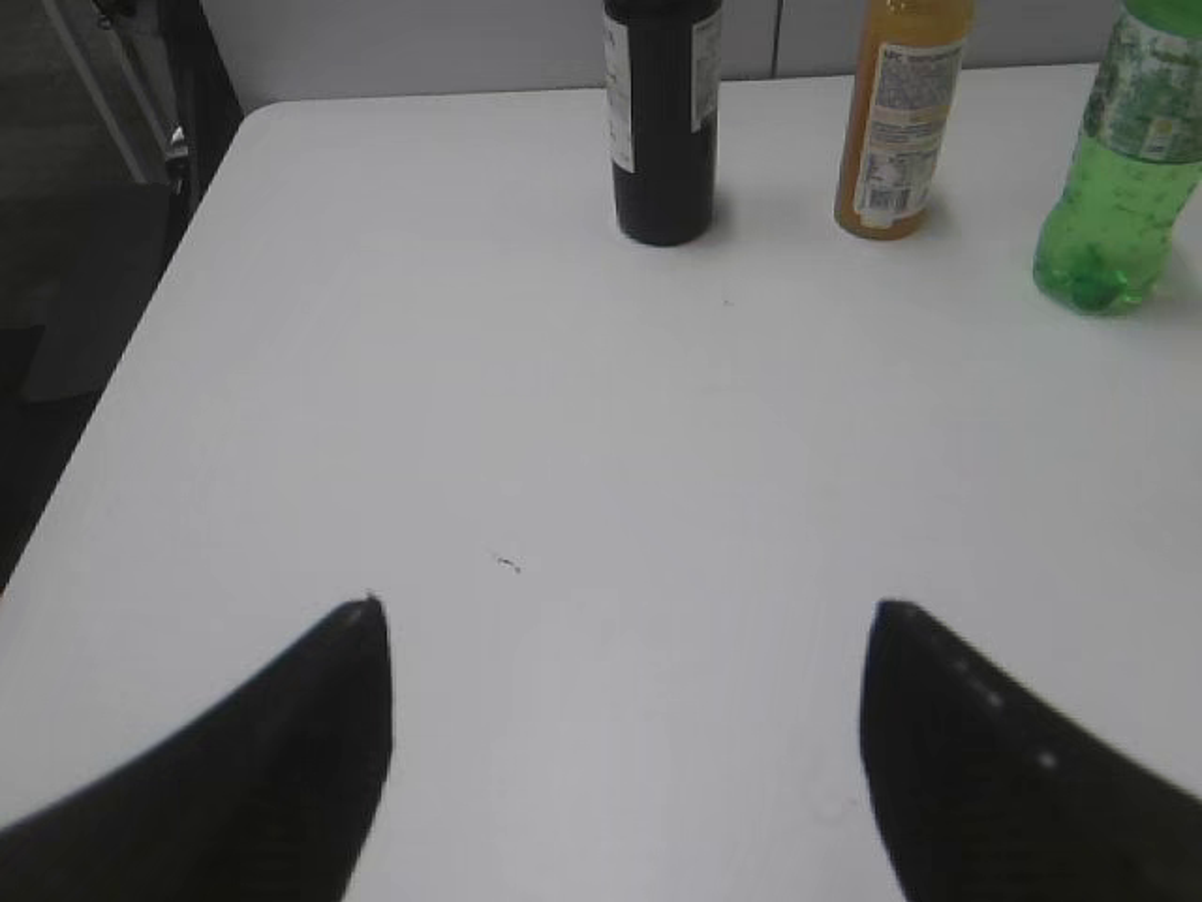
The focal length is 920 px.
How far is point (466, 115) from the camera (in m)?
0.664
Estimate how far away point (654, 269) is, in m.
0.542
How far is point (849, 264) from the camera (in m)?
0.534
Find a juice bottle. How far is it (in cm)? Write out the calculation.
Position in the image: (911, 46)
Edge pixels: (852, 105), (944, 123)
Span in pixels = √((944 - 852)² + (123 - 105)²) = 94 px
True span ≈ 4.8 cm
Distance = focal length · true span / span in pixels = 920 · 4.8 / 94 = 47.0 cm
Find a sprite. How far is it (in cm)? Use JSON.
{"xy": [1137, 164], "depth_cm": 39.7}
